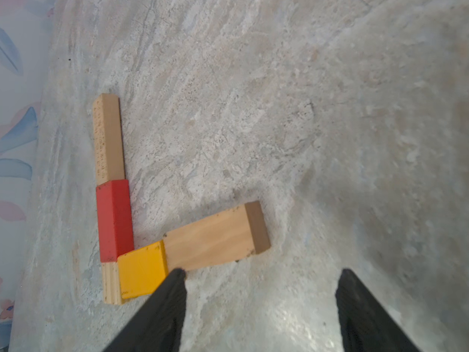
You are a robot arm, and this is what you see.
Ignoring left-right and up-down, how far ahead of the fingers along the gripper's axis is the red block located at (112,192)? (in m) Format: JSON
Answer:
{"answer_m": 0.105}
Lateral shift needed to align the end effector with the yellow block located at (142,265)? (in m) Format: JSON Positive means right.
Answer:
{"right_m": -0.085}
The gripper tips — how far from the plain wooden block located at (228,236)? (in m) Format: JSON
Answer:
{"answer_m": 0.045}
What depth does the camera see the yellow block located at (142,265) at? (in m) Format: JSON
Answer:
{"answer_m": 0.177}
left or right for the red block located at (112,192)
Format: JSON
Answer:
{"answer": "left"}
